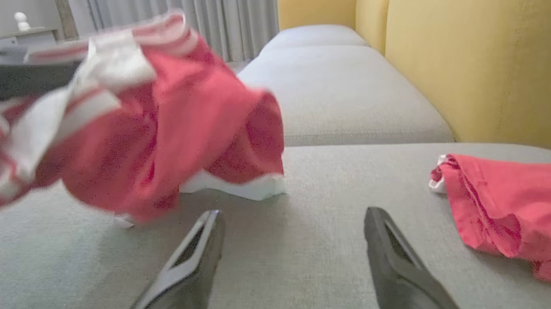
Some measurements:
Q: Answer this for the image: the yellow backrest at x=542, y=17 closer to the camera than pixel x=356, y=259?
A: no
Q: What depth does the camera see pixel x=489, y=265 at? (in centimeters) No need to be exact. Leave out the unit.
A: 24
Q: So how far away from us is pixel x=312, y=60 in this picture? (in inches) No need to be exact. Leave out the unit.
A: 48
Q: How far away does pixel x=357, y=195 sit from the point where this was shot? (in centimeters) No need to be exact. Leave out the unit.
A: 34
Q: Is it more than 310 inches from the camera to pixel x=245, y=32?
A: no
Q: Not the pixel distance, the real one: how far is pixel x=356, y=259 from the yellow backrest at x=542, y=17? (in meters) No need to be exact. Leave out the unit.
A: 0.50
